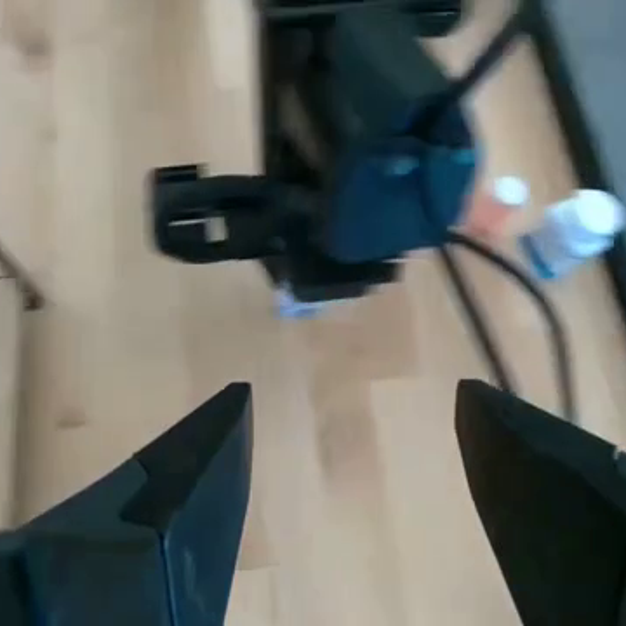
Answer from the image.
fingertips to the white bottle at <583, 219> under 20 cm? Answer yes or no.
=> No.
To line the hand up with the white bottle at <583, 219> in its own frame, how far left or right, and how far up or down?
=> 19.9 cm right / 3.1 cm down.
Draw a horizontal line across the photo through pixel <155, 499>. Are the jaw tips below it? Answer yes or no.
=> No.
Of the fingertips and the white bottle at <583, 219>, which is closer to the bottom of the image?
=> The fingertips.
